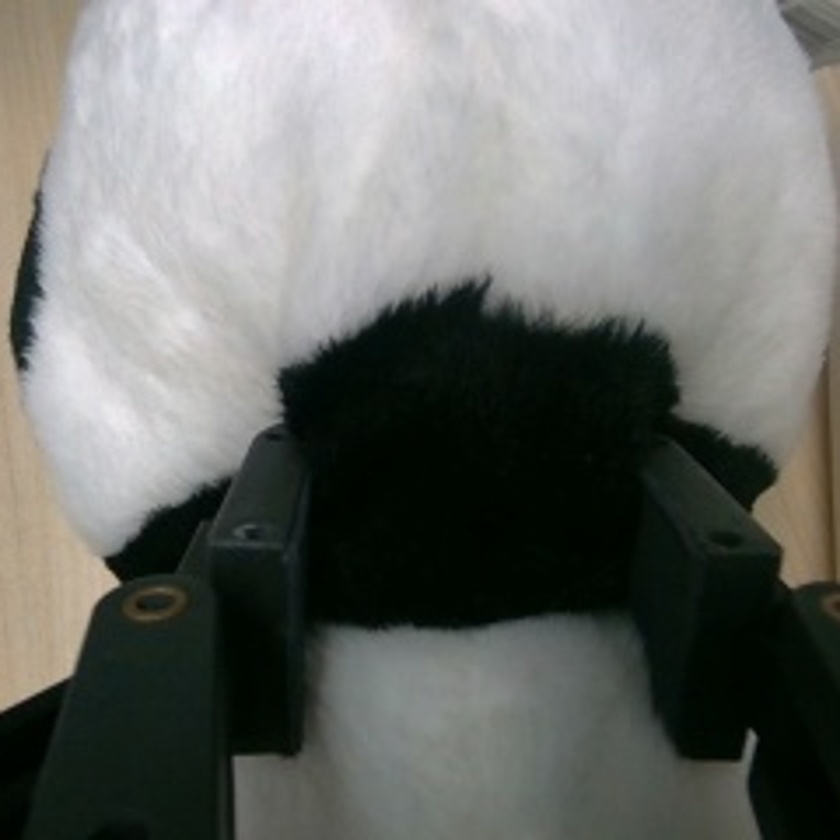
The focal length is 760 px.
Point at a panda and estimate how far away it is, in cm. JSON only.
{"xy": [435, 225], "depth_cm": 8.0}
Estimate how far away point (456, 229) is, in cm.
8.0
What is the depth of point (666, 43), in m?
0.100
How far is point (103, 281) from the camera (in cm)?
9.3
